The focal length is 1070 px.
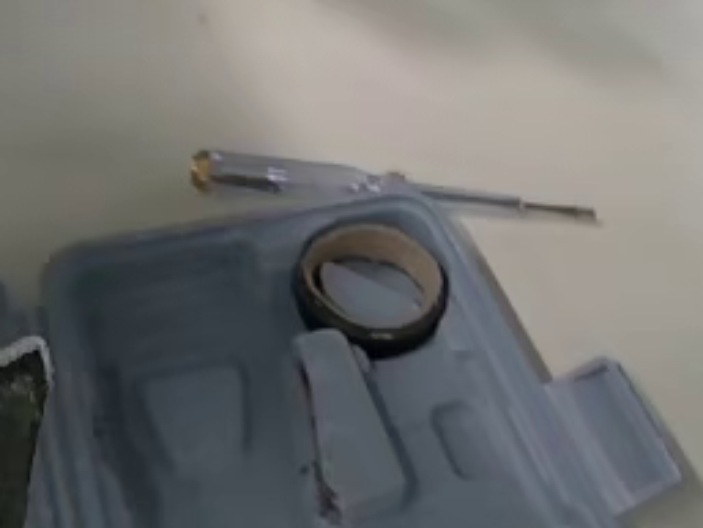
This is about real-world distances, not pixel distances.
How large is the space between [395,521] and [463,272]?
82mm

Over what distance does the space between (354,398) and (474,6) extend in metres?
0.203

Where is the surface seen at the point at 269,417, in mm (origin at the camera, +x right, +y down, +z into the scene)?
(-22, 39, 275)

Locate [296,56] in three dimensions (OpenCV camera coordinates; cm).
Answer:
(-2.0, -7.5, 39.3)

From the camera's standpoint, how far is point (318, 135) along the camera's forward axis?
14.37 inches

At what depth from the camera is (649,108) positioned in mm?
393

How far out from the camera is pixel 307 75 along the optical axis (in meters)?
0.386

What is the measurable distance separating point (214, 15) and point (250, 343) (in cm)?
16.5

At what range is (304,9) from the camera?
411 millimetres

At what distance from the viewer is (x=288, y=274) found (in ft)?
1.004

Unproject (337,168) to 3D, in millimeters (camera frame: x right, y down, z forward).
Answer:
(-5, -31, 355)

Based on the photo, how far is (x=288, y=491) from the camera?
0.860 ft

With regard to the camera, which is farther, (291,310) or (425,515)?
(291,310)

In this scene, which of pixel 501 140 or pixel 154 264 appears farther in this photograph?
pixel 501 140

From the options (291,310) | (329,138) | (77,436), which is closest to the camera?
(77,436)

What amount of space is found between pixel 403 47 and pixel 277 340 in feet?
0.502

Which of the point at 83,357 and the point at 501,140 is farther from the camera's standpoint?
the point at 501,140

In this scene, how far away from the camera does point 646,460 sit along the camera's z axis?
26.5 centimetres

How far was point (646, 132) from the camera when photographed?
38.3 centimetres

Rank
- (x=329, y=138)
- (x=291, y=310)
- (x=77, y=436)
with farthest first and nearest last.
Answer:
(x=329, y=138) > (x=291, y=310) > (x=77, y=436)

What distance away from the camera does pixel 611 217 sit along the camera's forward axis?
1.151 ft

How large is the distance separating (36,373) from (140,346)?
19.0cm
